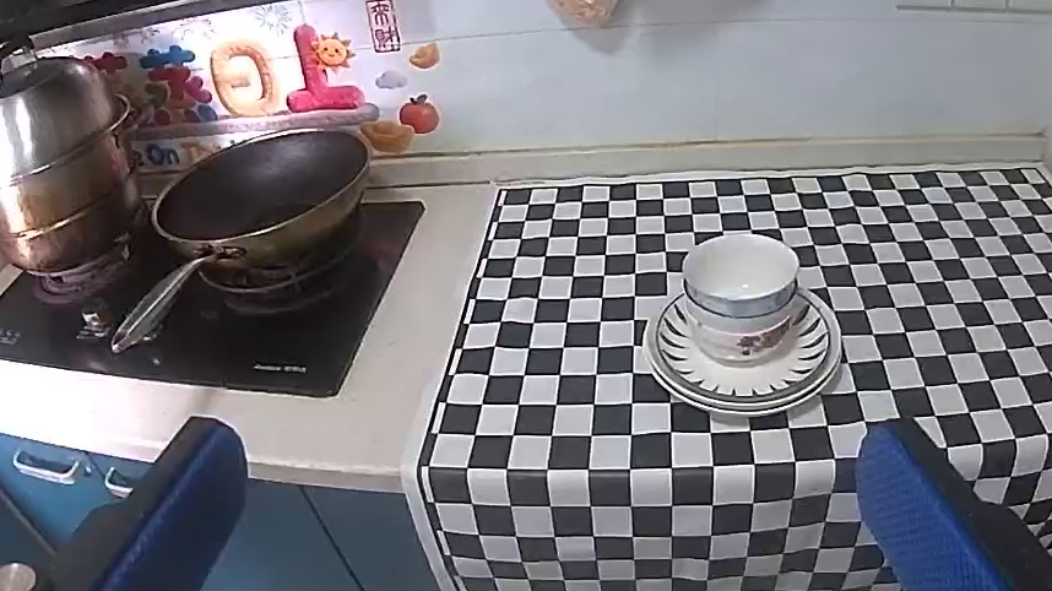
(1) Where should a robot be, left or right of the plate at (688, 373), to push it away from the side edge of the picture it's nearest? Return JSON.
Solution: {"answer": "right"}
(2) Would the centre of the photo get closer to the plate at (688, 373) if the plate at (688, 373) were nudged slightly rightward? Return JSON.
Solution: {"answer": "no"}
